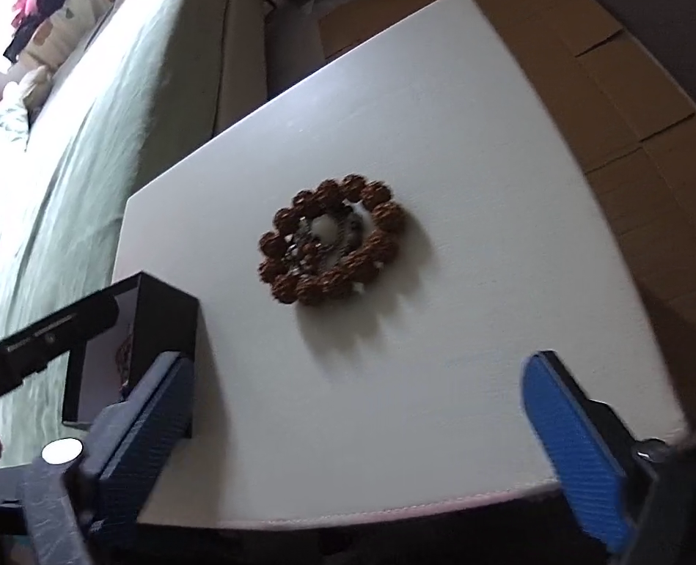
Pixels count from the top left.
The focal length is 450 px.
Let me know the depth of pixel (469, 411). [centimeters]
About 20.6 centimeters.
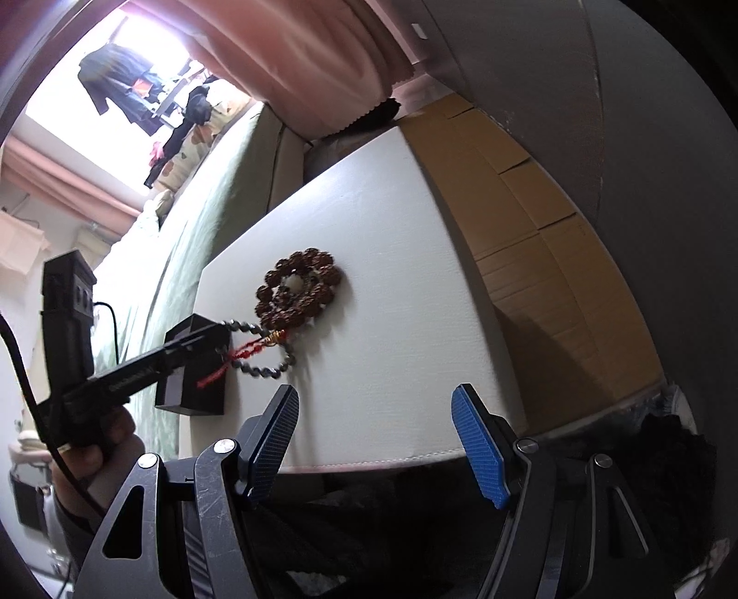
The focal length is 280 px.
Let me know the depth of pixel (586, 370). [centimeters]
About 44.8 centimeters.
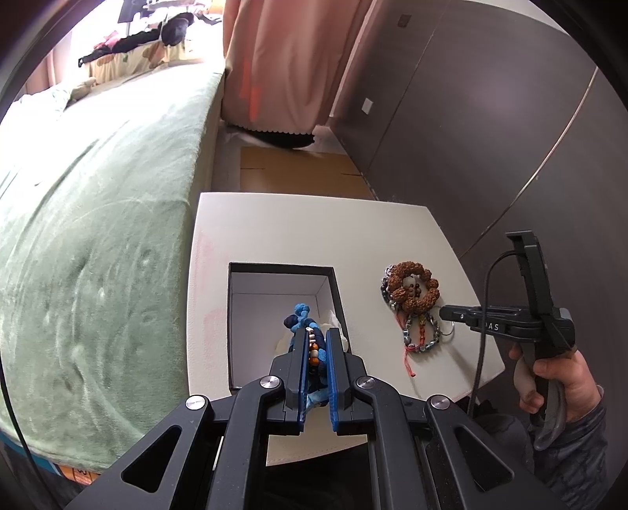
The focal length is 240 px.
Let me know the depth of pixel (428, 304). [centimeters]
About 29.6 centimeters.
